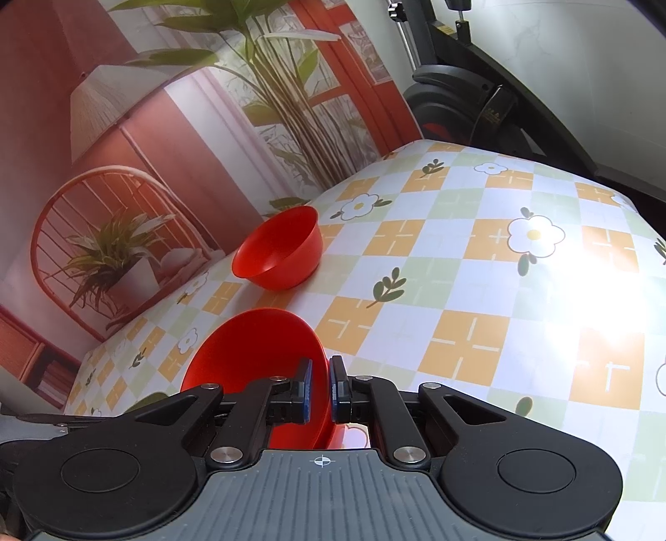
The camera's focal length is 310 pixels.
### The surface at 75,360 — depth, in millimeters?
about 654 mm

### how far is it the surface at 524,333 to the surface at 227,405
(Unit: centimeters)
about 19.4 cm

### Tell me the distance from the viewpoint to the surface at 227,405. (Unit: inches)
about 3.4 in

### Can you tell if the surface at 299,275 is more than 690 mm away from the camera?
no

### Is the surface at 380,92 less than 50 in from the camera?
yes

